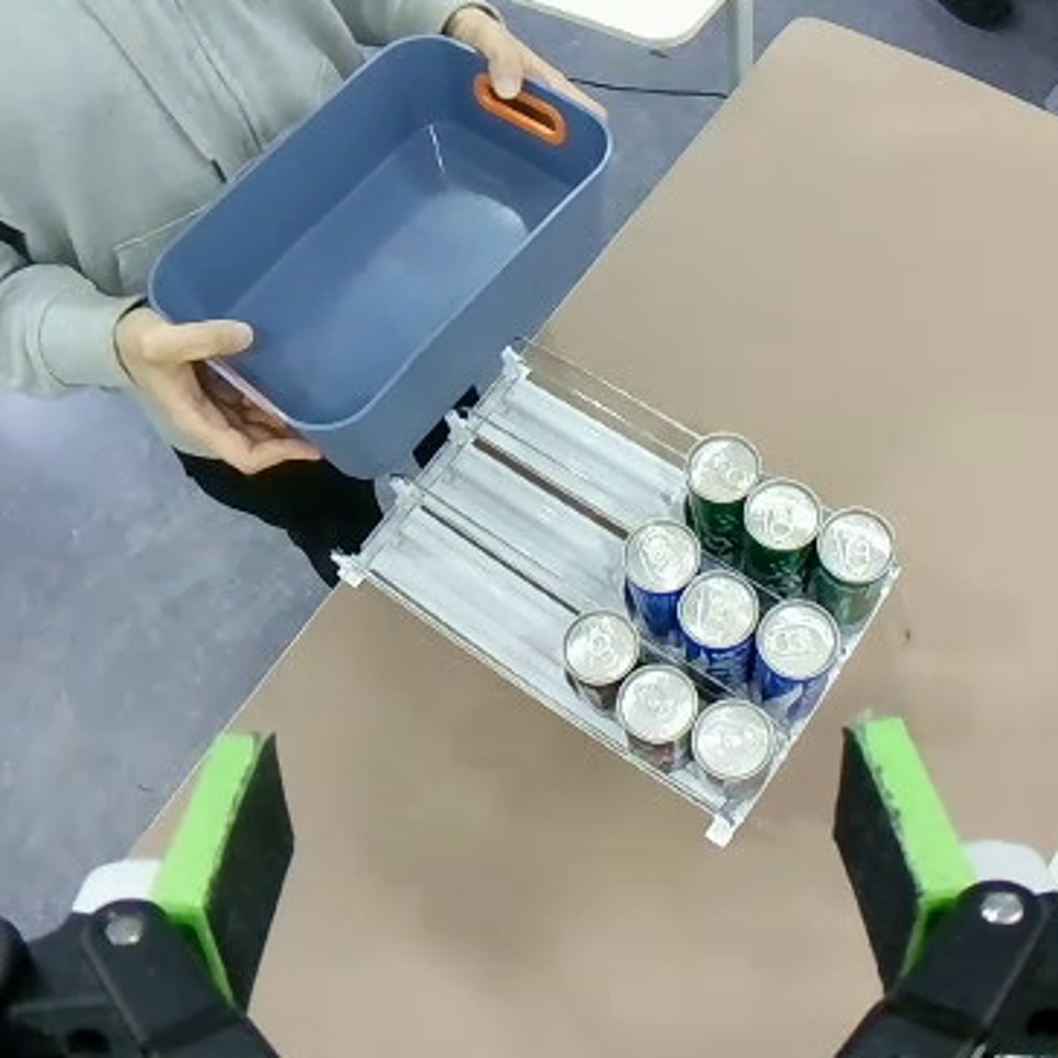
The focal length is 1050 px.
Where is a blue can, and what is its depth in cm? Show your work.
Position in the image: (719, 608)
Edge pixels: (681, 632), (754, 632)
Apparent size = 754 - 681 = 73 px
Physical size ~ 4.6 cm
Depth = focal length * physical size / apparent size = 1050 * 4.6 / 73 = 66.2 cm
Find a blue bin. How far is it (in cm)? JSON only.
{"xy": [408, 236], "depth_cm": 75.6}
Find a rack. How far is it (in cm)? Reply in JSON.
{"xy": [498, 542], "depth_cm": 84.4}
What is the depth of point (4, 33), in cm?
54.1
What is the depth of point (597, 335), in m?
0.928
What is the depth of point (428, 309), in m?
0.726
